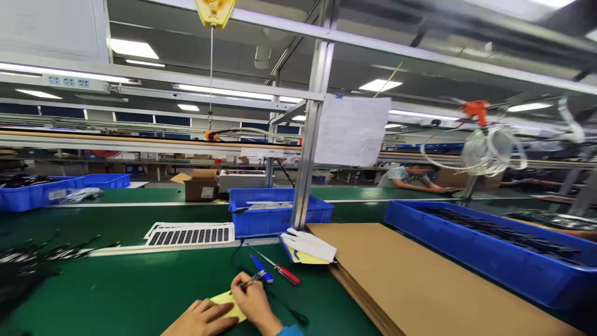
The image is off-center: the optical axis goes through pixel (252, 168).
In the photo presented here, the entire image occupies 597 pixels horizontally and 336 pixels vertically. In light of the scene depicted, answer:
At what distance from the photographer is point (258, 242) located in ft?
1.957

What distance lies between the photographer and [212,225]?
26.18 inches

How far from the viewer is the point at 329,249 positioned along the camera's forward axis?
48.2cm

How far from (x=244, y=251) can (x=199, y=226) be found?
0.806ft

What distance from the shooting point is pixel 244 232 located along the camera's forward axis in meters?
0.633

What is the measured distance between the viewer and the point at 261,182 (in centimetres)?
109.5

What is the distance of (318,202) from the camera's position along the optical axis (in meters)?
0.782

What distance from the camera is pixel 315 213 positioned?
26.96 inches

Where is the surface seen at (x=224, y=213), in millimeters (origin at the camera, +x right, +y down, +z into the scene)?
(-210, 448, 1111)

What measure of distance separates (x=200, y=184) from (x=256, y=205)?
43.7cm

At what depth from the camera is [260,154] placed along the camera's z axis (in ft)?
1.737

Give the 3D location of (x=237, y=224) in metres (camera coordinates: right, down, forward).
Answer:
(-0.063, 0.316, 0.624)

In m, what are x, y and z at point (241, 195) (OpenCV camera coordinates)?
(-0.068, 0.221, 0.908)

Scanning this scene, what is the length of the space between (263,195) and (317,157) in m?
0.563

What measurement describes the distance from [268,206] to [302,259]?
470mm

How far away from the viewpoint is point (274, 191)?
0.993 metres
